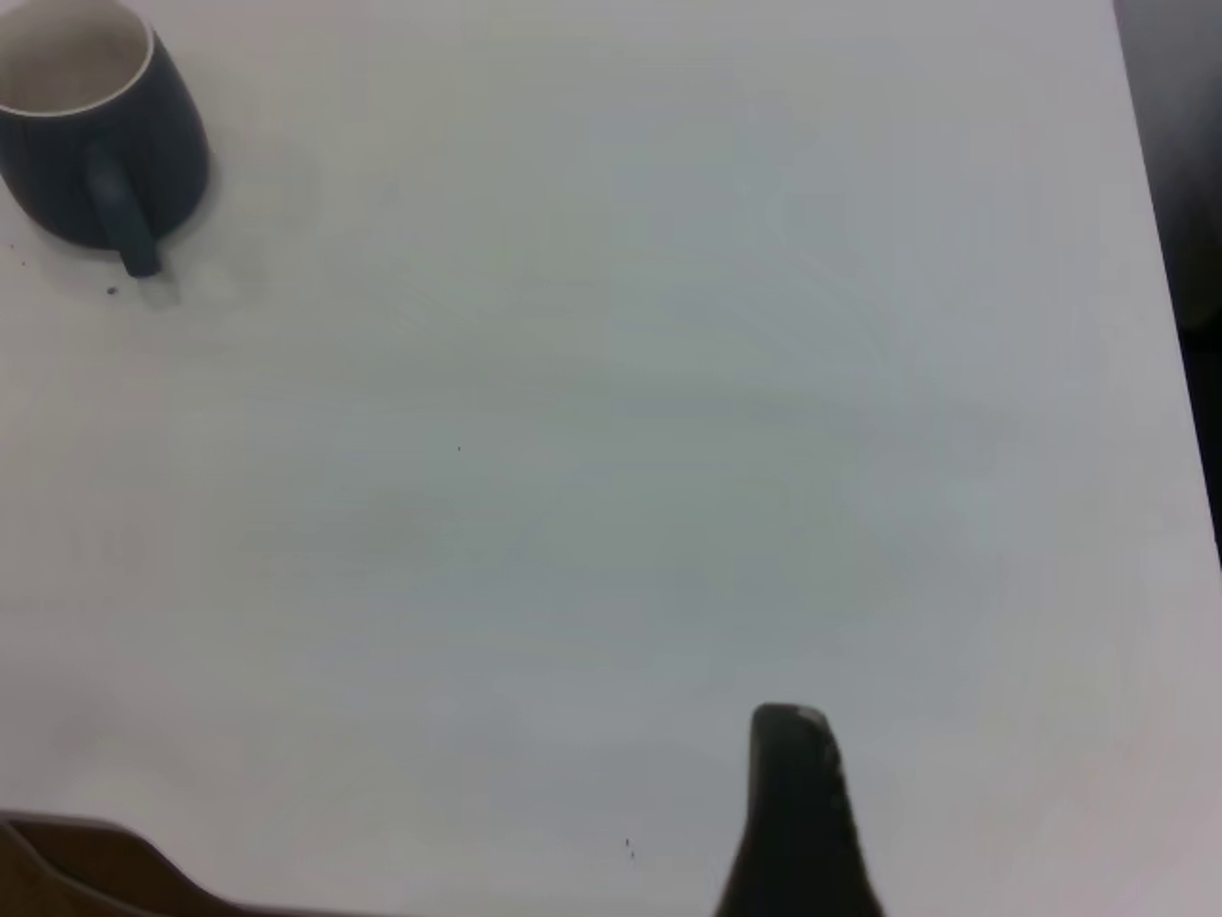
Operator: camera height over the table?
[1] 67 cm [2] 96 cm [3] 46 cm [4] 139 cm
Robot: [3]
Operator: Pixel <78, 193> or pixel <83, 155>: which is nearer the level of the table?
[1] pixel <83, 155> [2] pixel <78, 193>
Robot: [2]
